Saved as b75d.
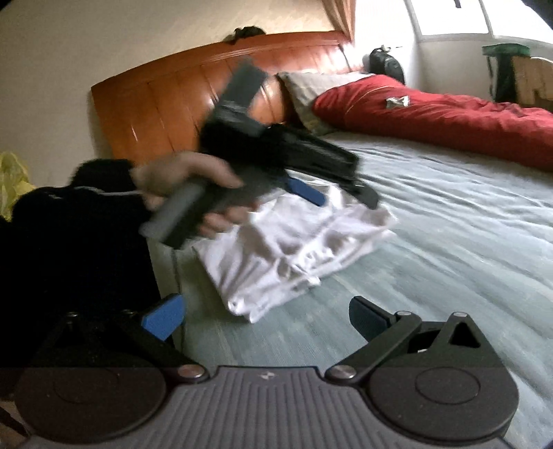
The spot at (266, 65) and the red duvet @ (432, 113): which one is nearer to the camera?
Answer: The red duvet @ (432, 113)
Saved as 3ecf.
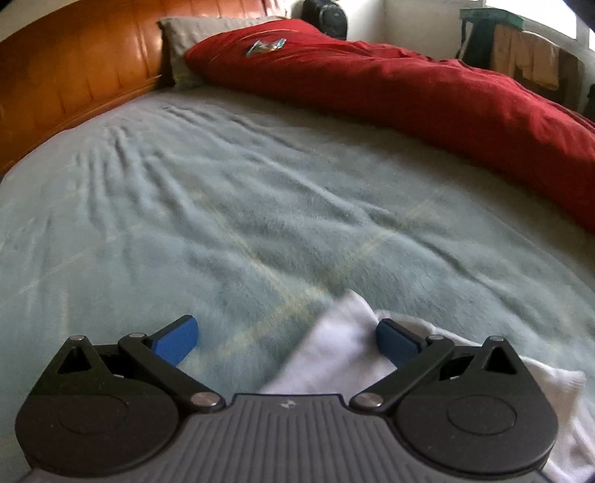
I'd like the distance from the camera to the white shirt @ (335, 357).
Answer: 12.6 cm
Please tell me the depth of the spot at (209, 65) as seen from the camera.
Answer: 66.1 cm
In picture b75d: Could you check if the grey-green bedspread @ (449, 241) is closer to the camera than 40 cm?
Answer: Yes
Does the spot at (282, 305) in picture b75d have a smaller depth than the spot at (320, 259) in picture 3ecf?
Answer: No
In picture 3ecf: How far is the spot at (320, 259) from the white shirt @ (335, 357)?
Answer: 7.1 cm
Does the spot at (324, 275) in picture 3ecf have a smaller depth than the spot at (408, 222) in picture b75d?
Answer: Yes
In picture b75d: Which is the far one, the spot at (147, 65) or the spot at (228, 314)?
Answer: The spot at (147, 65)
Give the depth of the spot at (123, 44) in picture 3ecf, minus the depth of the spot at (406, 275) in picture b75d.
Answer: 42.4 cm
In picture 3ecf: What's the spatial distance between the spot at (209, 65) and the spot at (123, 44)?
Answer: 48.0 cm
